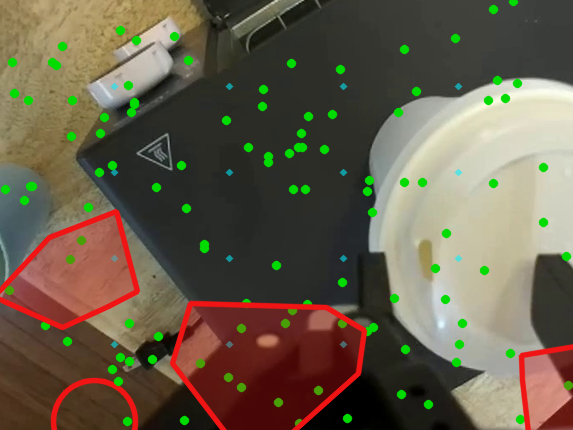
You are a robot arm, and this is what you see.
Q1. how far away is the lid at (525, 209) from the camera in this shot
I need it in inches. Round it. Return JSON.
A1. {"answer_in": 6}

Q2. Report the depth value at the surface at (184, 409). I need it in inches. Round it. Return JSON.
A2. {"answer_in": 4}

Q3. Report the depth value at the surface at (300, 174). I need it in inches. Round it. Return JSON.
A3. {"answer_in": 11}

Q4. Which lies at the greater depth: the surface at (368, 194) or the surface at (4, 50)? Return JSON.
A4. {"answer": "surface at (4, 50)"}

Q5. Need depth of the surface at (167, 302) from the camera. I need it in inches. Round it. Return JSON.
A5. {"answer_in": 21}

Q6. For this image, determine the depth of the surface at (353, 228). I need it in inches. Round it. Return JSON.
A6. {"answer_in": 11}

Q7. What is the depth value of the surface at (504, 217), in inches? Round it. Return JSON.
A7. {"answer_in": 6}

